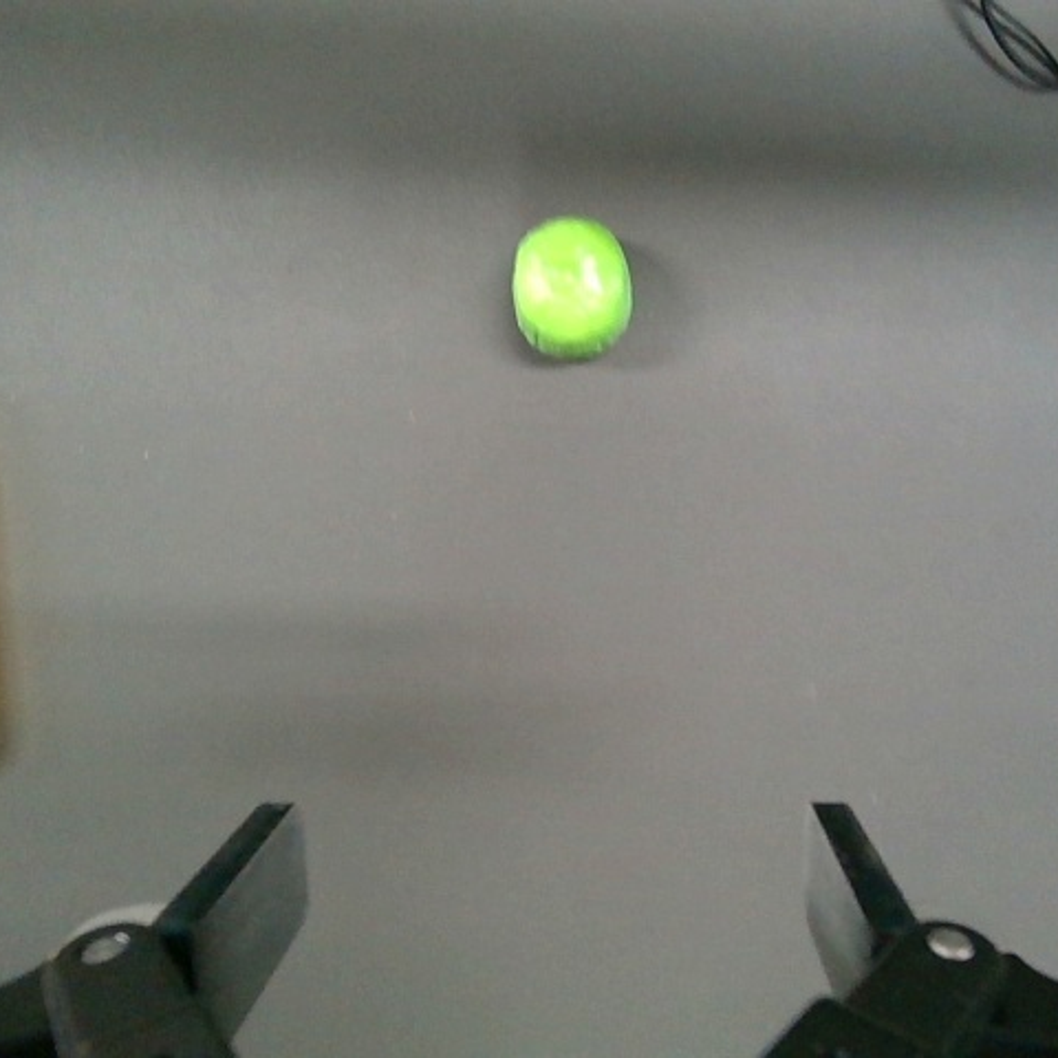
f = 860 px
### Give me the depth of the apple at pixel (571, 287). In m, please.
0.452 metres

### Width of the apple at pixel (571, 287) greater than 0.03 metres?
Yes

